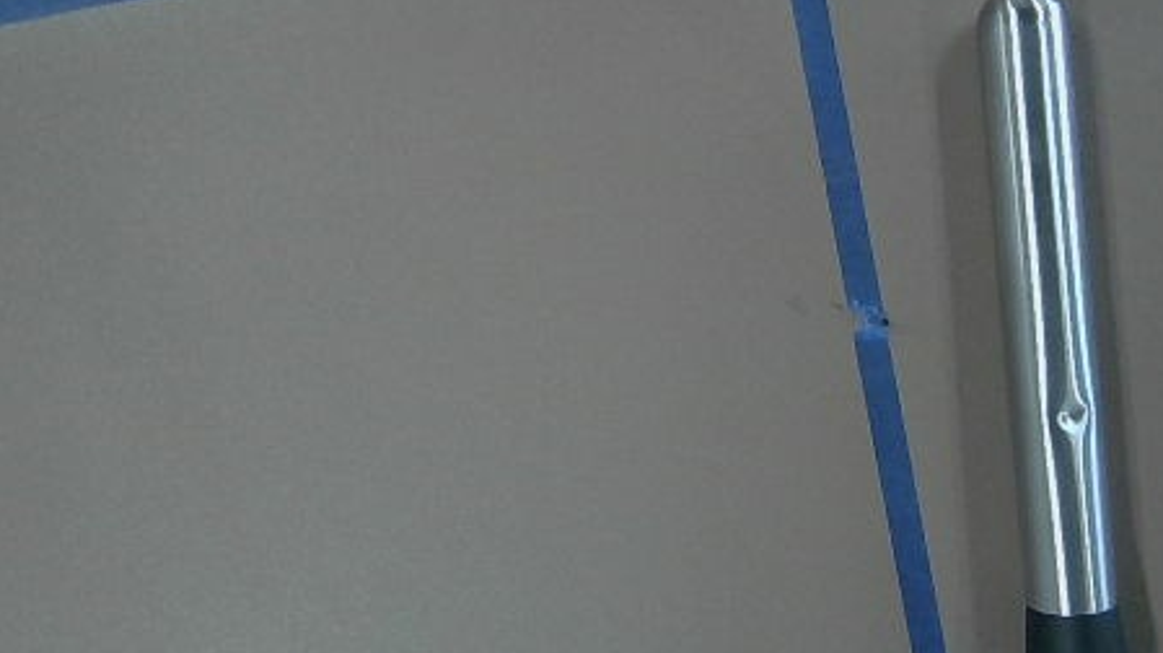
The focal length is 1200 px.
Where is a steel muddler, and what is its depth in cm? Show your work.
Position in the image: (1063, 361)
Opposite edges: (1011, 370), (1101, 362)
Span in the image = √((1101 - 1011)² + (370 - 362)²) = 90 px
Actual span ≈ 2.5 cm
Distance from the camera = focal length · actual span / span in the image = 1200 · 2.5 / 90 = 33.3 cm
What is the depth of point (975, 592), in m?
0.355
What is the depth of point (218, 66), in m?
0.348
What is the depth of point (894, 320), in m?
0.350
